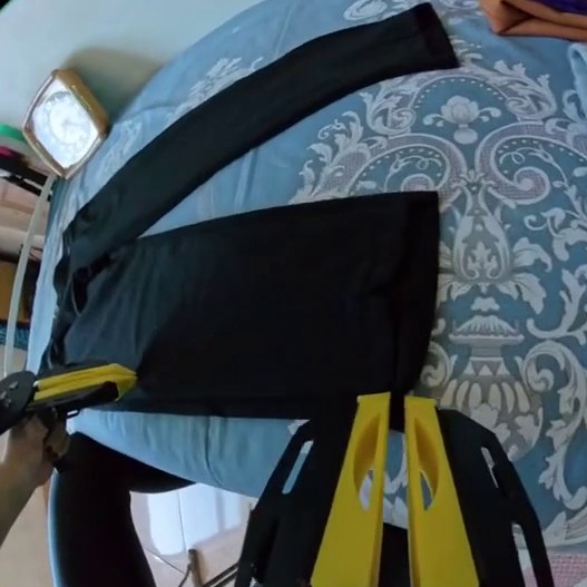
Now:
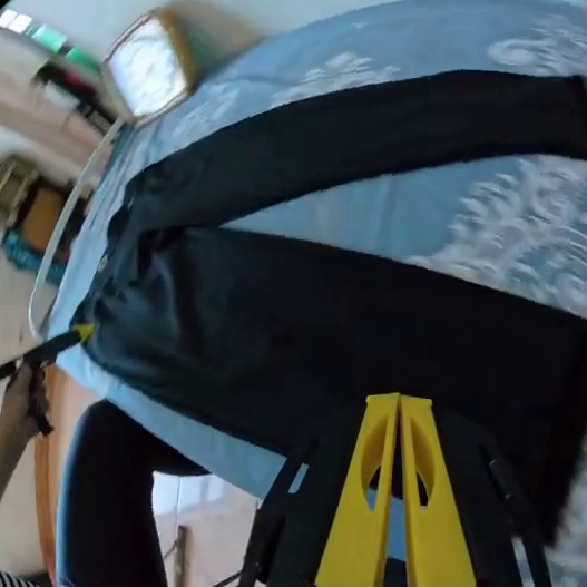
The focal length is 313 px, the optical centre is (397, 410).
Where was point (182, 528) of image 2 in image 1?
[192, 551]
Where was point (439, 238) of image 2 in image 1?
[291, 186]
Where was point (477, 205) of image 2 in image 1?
[323, 147]
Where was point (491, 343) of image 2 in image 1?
[341, 260]
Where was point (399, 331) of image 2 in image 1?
[263, 278]
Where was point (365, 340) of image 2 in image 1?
[239, 296]
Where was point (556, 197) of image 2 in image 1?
[396, 113]
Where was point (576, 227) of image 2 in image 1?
[417, 131]
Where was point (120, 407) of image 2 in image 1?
[86, 433]
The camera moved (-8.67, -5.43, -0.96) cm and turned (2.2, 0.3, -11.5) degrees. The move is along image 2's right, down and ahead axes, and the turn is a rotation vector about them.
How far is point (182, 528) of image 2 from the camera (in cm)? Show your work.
Match in image 1: (192, 551)
Lens distortion: too large to triangulate
Estimated depth ≈ 97.0 cm
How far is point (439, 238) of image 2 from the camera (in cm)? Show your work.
Match in image 1: (291, 186)
Lens distortion: too large to triangulate
Estimated depth ≈ 23.4 cm
